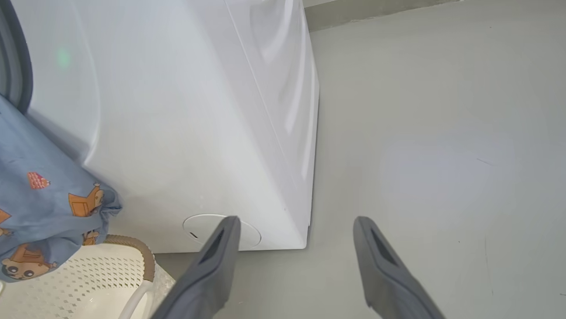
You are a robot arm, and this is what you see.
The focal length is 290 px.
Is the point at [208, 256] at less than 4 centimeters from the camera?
no
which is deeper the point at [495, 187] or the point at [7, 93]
the point at [495, 187]
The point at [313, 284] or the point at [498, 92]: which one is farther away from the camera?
the point at [498, 92]
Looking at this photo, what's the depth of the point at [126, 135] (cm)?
26.1 centimeters
